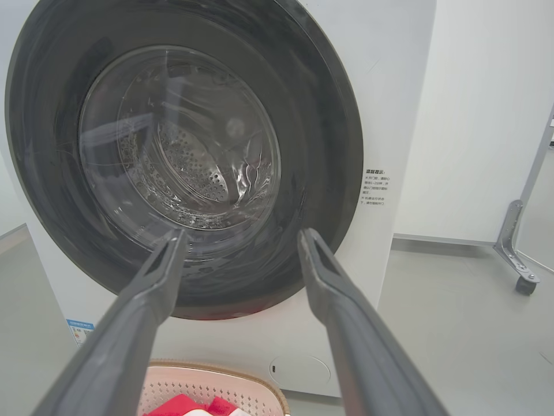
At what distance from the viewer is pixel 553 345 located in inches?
27.60

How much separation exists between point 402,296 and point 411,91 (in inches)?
27.49

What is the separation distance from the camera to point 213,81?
0.370 metres

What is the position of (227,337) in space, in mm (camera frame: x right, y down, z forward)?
(-88, 232, 492)

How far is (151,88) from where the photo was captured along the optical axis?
0.388 metres

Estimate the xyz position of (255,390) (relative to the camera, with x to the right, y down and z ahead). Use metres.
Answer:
(-0.034, 0.292, 0.433)

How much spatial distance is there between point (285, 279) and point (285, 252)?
1.59 inches

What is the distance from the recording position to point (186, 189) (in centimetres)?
45.3

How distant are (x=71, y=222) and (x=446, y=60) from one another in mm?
976

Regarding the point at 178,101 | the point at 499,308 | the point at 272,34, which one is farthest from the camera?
the point at 499,308

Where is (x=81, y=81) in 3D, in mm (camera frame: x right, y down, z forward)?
(-259, -169, 368)

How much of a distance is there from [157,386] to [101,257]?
24.3 cm

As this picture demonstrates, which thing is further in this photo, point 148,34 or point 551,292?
point 551,292

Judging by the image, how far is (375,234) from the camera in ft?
1.319

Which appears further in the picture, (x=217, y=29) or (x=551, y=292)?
(x=551, y=292)

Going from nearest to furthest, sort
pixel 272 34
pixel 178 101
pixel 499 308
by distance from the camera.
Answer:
pixel 272 34 → pixel 178 101 → pixel 499 308

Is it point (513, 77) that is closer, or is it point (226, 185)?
point (226, 185)

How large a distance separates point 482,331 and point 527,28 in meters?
0.786

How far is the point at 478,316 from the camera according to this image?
0.794 meters

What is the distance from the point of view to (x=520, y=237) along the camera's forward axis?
1209 millimetres

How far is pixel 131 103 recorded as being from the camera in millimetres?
401

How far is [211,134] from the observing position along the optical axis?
415 millimetres

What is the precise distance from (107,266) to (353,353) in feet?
1.574
